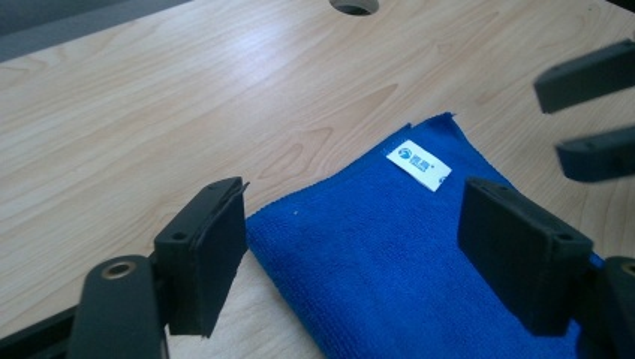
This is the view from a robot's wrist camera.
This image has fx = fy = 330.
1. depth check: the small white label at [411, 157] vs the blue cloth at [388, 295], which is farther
The small white label is farther.
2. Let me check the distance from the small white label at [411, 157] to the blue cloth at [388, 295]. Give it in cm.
It's about 8.5cm.
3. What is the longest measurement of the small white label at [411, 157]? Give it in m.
My estimate is 0.033m.
